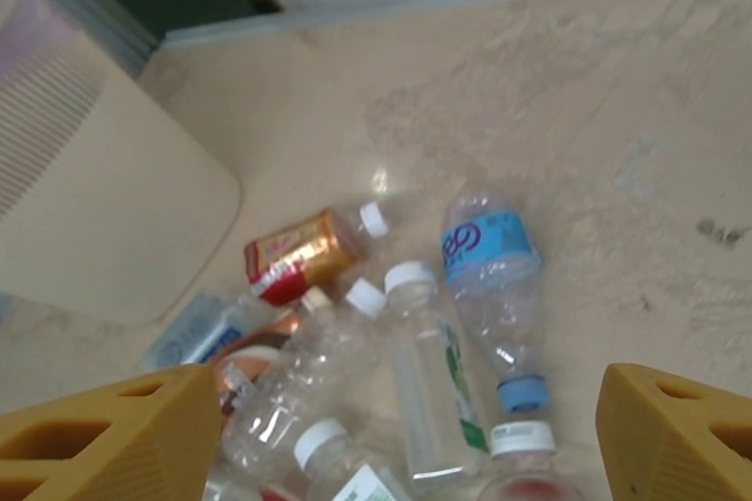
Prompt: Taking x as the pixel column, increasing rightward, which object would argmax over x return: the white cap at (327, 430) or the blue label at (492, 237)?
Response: the blue label

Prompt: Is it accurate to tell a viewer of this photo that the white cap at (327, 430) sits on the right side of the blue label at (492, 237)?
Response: no

